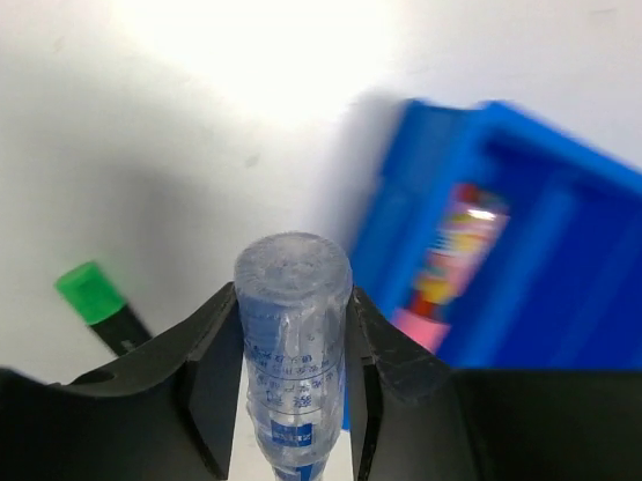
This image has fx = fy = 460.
Please determine whether pixel column 170, row 54 is closer to the camera than pixel column 516, row 259. Answer yes or no. -> yes
Say whether pixel column 85, row 386 sits closer to the lens than pixel column 499, row 220 does. Answer yes or no. -> yes
Find the distance between pixel column 63, row 274 and pixel column 404, row 384. -> 10.7 inches
Let me know the depth of pixel column 533, row 16. -> 12.2 inches
depth of pixel column 63, row 274 -> 10.9 inches
